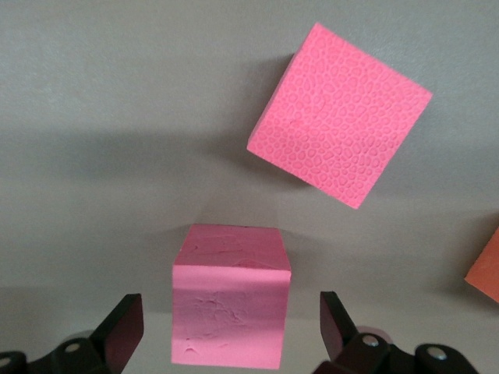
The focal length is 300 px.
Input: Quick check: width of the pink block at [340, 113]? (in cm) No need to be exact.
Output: 6 centimeters
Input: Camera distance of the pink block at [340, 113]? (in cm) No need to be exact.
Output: 13 centimeters
